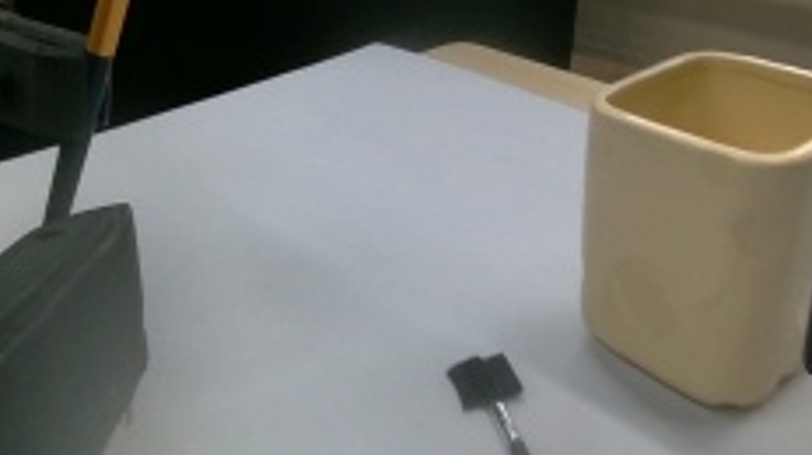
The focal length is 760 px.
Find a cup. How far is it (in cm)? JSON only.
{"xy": [722, 253], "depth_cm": 25.0}
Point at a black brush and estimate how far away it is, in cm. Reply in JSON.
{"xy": [484, 376], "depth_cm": 30.8}
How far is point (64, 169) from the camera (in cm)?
21.4
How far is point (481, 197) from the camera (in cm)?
44.1
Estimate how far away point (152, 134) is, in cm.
55.8
